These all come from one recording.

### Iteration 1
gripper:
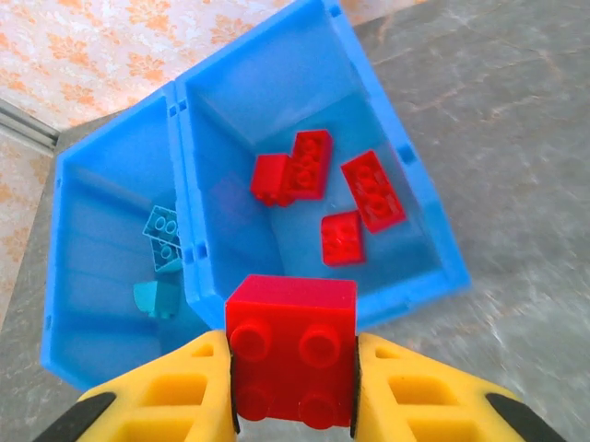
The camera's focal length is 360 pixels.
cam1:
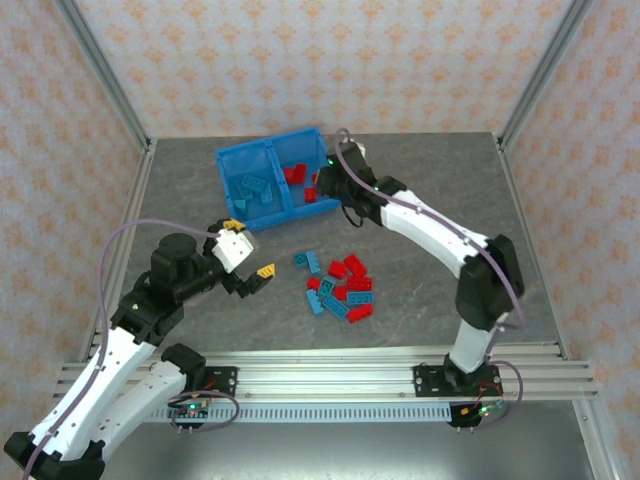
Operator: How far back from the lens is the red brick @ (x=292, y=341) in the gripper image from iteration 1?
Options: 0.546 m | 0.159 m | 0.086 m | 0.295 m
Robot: 0.086 m

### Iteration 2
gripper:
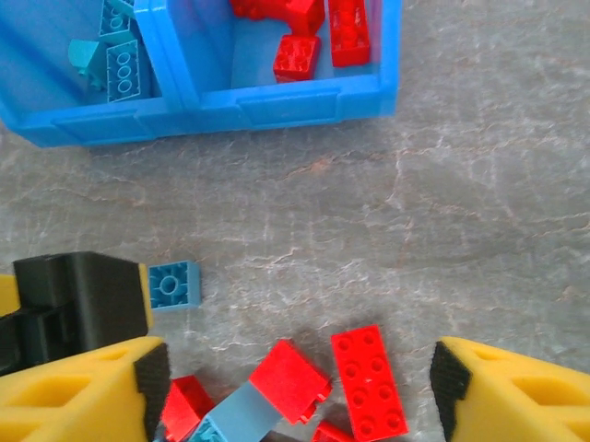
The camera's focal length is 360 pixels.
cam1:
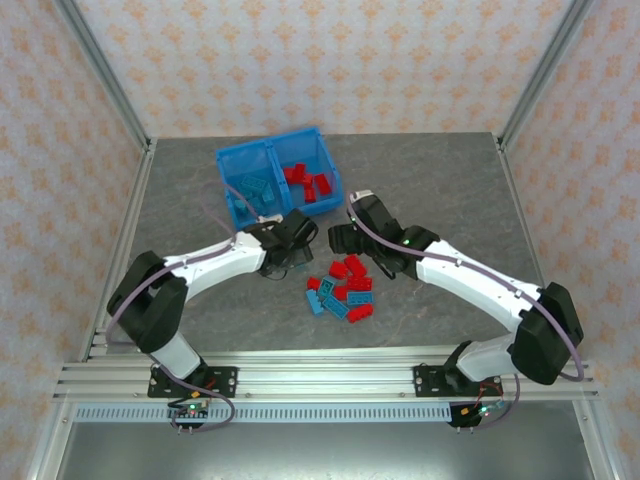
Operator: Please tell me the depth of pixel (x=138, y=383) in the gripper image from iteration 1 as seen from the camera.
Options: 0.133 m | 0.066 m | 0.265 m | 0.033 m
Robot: 0.066 m
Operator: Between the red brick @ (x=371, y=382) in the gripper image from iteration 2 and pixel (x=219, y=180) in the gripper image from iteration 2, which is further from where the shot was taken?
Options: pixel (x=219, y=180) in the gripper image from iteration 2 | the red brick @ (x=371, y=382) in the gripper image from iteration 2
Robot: pixel (x=219, y=180) in the gripper image from iteration 2
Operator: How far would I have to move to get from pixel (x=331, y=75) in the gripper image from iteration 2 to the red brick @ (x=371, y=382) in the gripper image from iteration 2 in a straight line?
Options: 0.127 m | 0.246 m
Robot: 0.246 m
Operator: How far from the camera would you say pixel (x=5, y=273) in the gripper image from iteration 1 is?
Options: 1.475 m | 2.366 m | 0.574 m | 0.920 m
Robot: 0.574 m
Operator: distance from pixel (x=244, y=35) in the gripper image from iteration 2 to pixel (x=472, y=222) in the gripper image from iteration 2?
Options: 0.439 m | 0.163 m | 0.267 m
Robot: 0.267 m
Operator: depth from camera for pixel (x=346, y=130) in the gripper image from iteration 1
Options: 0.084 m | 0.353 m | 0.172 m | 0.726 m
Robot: 0.353 m
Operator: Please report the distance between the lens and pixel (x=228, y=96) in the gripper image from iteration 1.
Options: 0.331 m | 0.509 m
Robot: 0.331 m
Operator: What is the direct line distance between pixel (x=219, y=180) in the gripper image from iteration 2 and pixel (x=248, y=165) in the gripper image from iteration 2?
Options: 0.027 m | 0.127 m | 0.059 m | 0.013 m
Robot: 0.027 m
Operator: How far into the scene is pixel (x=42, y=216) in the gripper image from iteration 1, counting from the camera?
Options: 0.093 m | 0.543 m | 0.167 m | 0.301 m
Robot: 0.543 m
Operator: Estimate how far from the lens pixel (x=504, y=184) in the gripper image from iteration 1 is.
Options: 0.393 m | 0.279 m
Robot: 0.279 m
